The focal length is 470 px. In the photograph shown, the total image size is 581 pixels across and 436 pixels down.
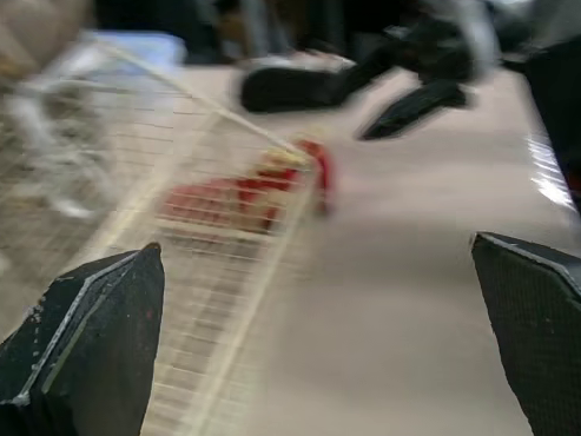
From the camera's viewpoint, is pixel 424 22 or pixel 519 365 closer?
pixel 519 365

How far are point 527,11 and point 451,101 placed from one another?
0.08 m

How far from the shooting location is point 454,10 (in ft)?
1.03

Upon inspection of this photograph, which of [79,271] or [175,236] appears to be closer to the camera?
[79,271]

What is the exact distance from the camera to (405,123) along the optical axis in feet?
1.08

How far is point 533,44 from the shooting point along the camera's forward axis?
34.7 cm

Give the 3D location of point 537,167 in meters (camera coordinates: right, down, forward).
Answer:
(0.242, -0.049, 0.459)

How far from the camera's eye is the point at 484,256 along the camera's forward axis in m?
0.10

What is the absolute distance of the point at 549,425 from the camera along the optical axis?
0.07 meters

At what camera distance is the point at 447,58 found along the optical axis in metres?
0.32

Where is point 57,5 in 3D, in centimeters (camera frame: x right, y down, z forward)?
(-13.3, -12.2, 25.7)

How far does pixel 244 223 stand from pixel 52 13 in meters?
0.20

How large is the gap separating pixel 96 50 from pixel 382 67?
0.22 m

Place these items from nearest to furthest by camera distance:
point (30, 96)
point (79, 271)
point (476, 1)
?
point (79, 271), point (30, 96), point (476, 1)

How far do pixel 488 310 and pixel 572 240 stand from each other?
36.4 cm

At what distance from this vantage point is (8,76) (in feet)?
0.70

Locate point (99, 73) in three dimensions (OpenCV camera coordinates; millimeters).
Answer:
(-121, -92, 289)

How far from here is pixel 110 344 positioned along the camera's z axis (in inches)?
2.66

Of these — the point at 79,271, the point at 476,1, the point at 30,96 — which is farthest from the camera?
the point at 476,1

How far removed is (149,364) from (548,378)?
68mm

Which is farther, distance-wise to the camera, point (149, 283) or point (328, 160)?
point (328, 160)

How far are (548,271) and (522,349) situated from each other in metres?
0.02

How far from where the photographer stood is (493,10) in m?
0.32
